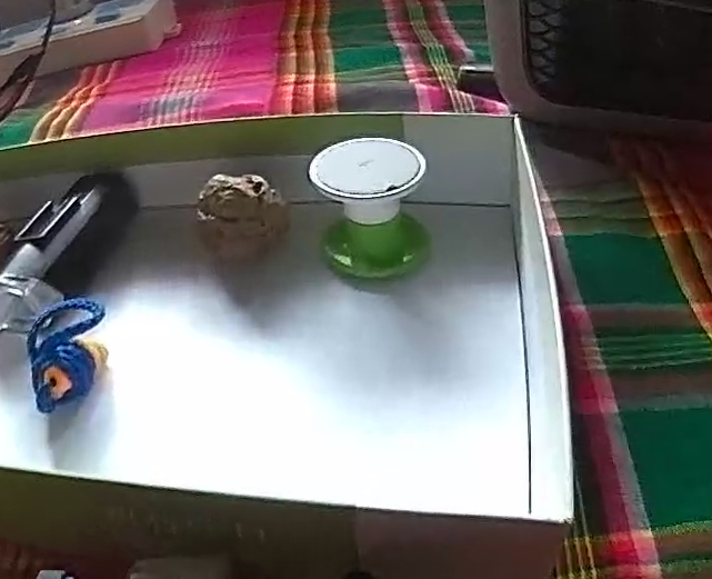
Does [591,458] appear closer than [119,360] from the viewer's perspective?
Yes

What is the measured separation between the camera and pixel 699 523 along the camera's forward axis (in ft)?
0.458

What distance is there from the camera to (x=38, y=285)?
194mm

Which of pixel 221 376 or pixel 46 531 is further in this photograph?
pixel 221 376

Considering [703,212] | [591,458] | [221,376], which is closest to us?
[591,458]

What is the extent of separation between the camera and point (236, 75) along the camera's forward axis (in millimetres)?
360

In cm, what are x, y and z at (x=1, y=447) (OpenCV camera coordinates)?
(-9.8, 4.2, 16.7)

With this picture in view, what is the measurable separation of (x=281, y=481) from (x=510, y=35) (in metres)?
0.196

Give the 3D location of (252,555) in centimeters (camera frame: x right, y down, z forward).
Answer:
(-1.9, 5.1, 12.4)

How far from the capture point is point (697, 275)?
0.680 feet

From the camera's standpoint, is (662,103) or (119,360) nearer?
(119,360)

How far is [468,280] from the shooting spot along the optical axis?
0.205m

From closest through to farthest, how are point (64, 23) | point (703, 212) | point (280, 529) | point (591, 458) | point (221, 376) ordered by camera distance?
point (280, 529)
point (591, 458)
point (221, 376)
point (703, 212)
point (64, 23)

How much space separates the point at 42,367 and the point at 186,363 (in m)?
0.041

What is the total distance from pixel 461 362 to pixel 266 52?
10.47 inches

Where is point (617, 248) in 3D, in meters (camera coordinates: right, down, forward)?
(0.088, -0.016, 0.217)

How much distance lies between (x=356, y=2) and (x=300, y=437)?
0.368 m

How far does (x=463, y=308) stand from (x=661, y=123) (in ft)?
0.449

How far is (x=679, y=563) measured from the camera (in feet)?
0.434

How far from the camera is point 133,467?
160 millimetres

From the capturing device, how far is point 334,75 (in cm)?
34.6

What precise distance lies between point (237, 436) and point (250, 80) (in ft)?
0.775

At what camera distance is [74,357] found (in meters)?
0.170
